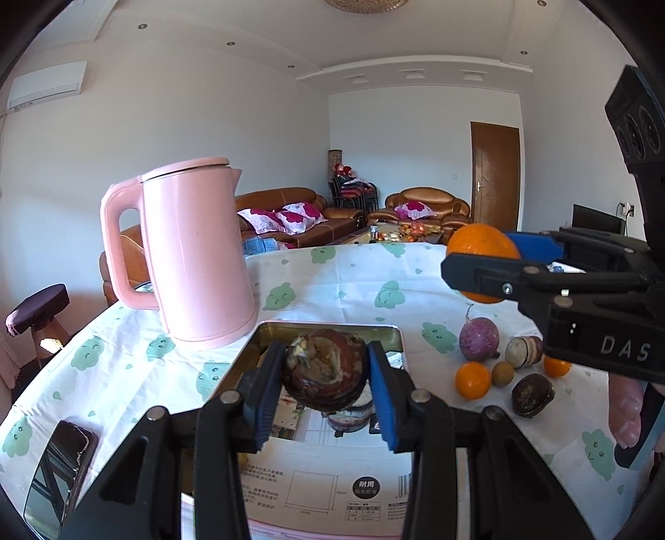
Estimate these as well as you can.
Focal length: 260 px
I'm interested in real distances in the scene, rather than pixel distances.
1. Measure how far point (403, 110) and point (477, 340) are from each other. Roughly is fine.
15 feet
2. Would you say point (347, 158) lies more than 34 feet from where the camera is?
no
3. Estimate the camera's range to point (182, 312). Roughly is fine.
1 foot
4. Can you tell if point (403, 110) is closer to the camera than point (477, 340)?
no
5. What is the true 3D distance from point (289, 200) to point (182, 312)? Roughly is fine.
10 feet
